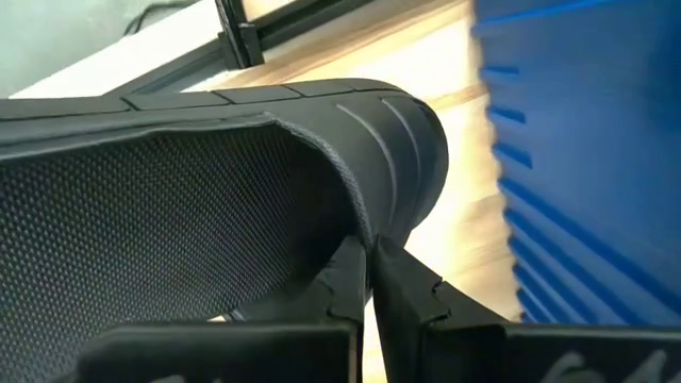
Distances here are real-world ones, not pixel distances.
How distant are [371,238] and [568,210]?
162mm

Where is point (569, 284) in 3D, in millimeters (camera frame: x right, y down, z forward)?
(153, 61, 230)

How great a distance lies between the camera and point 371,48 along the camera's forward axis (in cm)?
24.8

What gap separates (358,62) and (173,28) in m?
0.13

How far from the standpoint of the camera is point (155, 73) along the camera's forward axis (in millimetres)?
244

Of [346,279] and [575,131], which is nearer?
[346,279]

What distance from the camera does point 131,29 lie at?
0.23 m

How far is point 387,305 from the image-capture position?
0.08 m

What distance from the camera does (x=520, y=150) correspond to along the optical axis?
0.24 metres

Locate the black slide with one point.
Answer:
(214, 202)

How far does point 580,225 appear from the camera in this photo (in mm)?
195

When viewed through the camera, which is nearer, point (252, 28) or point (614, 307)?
point (614, 307)

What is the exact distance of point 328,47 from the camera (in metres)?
0.25

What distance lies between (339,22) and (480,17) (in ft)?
0.32

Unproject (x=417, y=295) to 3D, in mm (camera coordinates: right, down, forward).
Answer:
(15, 20, 68)

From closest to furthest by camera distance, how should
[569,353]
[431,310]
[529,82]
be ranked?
1. [569,353]
2. [431,310]
3. [529,82]

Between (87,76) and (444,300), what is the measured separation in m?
0.29

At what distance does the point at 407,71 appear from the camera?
10.05 inches
